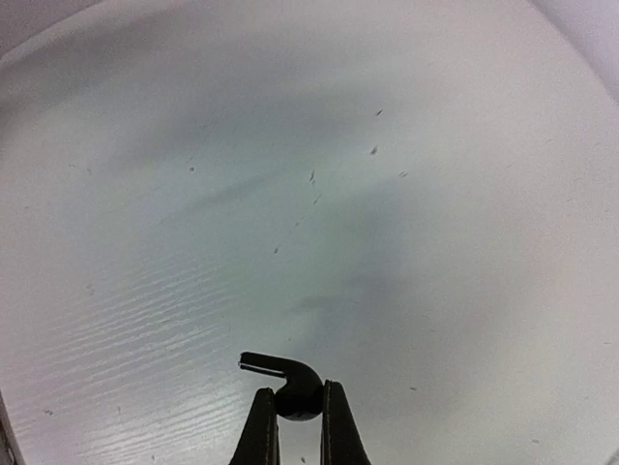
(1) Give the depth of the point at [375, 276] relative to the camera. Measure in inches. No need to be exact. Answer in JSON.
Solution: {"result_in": 8}
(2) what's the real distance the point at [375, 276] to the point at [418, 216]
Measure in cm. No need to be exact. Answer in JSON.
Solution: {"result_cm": 6}
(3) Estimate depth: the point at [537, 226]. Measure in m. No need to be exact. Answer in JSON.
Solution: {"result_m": 0.24}
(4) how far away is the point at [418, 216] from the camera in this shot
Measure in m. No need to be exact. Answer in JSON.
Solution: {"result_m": 0.23}
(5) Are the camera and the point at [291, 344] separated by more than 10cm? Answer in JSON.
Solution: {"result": true}
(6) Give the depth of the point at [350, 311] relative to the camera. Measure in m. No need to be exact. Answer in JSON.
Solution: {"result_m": 0.21}
